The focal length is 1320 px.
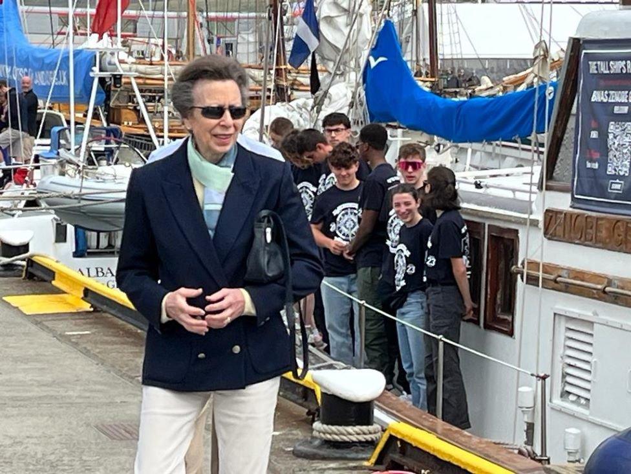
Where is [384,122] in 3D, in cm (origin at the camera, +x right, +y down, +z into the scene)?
(56, -94, 1081)

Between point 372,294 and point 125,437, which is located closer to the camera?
point 125,437

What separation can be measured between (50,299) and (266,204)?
24.6ft

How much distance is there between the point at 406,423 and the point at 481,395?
2001 mm

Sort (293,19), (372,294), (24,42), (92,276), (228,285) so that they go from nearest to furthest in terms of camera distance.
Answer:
(228,285) < (372,294) < (92,276) < (24,42) < (293,19)

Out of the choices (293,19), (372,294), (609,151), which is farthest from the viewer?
(293,19)

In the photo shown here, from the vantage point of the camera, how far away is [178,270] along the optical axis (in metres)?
3.90

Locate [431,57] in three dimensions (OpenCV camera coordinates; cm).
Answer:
(169, -261, 1925)

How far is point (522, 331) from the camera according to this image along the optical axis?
294 inches

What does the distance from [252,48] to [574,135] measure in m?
28.9

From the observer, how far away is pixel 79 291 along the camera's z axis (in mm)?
10984

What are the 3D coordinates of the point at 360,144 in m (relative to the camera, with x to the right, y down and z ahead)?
(0.31, -0.64, 9.11)

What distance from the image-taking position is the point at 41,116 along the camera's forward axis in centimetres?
2119

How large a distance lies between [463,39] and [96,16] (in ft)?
89.2

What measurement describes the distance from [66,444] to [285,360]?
3.04 m

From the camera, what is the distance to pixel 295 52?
1366cm

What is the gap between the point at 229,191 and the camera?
155 inches

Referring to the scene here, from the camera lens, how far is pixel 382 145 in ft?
29.6

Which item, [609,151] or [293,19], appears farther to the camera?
[293,19]

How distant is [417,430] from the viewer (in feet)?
19.7

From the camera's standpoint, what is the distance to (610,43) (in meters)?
6.75

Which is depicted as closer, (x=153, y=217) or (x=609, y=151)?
(x=153, y=217)

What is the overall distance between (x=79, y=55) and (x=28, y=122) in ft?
7.78
